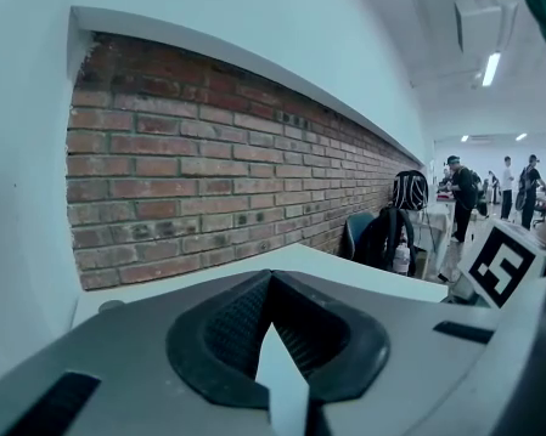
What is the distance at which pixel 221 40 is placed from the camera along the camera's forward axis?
13.20 inches

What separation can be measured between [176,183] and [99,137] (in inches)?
9.69

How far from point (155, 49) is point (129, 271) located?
25.71 inches

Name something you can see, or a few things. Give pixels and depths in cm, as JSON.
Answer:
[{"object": "bag", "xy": [392, 228], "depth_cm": 95.0}]

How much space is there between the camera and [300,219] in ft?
2.891

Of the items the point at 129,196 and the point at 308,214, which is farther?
the point at 308,214

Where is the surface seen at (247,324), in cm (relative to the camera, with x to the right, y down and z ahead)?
(-1.3, 5.6, 9.1)

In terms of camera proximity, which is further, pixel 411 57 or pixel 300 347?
pixel 411 57

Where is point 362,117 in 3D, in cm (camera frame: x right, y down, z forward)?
(54.9, -58.6, 93.2)

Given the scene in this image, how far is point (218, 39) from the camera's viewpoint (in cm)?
32.9

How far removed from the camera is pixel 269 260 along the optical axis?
27.51 inches

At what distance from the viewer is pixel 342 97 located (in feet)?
2.417

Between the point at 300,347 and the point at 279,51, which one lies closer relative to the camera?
the point at 300,347

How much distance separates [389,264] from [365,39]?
159.1 centimetres

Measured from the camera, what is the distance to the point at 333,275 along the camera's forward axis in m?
0.595

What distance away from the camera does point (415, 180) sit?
155.1 centimetres

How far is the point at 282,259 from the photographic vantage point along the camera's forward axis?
71.5cm

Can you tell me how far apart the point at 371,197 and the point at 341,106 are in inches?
37.49
